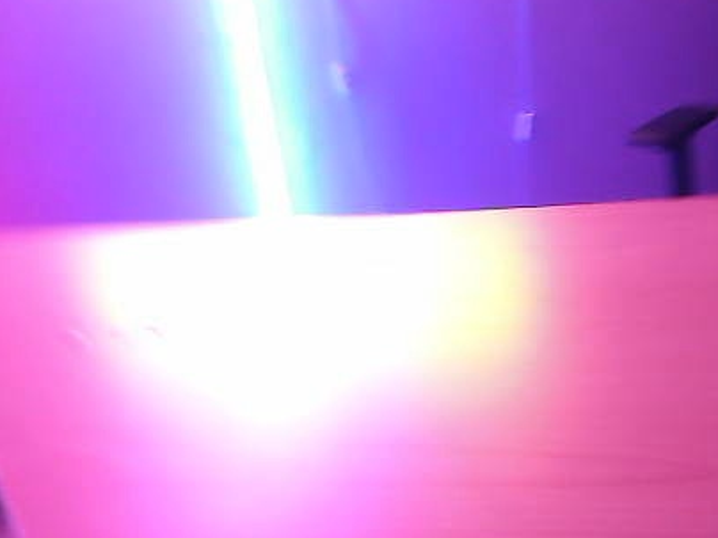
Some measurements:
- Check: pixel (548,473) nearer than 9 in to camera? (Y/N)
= N
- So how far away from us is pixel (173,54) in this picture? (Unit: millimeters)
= 1906
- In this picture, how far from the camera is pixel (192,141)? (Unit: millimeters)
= 1983
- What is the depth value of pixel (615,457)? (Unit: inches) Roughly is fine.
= 15
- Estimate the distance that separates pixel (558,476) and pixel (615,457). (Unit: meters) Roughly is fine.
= 0.03
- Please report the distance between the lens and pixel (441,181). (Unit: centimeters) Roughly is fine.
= 189
